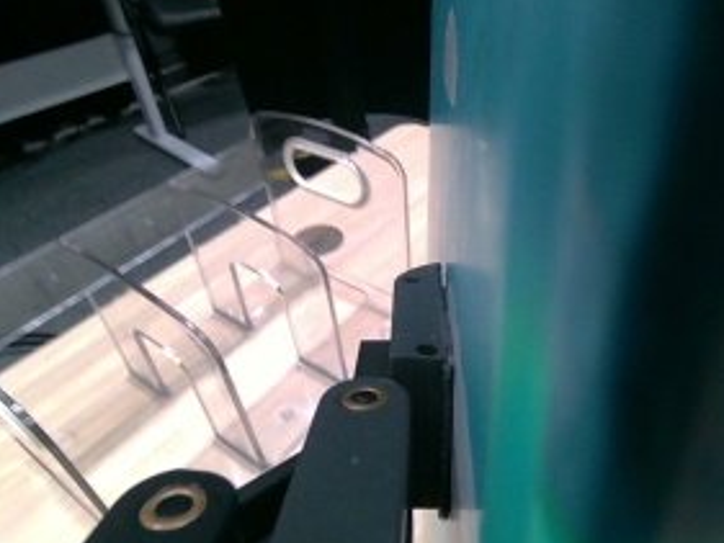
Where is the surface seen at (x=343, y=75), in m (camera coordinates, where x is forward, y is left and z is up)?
(1.470, 0.042, 0.507)

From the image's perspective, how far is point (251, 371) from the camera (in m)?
0.420

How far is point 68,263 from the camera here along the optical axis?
36.1 cm

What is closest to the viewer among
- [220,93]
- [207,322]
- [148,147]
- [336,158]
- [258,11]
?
[336,158]

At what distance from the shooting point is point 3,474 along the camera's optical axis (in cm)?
37.8

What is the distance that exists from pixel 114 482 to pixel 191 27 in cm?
200.1

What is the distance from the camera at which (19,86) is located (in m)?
1.812

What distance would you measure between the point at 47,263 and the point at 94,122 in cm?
217.7

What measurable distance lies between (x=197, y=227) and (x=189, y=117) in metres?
2.033

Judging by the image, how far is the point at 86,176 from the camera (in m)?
1.984

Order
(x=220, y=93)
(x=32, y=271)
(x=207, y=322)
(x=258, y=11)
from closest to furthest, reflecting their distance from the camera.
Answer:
(x=32, y=271) < (x=207, y=322) < (x=258, y=11) < (x=220, y=93)

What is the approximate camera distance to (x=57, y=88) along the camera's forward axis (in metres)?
1.892

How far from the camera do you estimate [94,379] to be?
0.433 metres

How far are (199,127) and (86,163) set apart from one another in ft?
1.346

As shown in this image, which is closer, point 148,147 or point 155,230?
point 155,230

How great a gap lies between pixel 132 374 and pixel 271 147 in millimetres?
197

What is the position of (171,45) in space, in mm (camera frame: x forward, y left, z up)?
(2424, 780, 940)

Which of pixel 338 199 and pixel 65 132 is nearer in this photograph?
pixel 338 199

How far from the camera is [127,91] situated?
232.4cm

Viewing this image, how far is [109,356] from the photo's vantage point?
1.481 ft

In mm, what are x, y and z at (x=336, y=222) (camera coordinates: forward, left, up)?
(425, 18, 37)

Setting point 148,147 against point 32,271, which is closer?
point 32,271

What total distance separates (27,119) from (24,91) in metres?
0.287
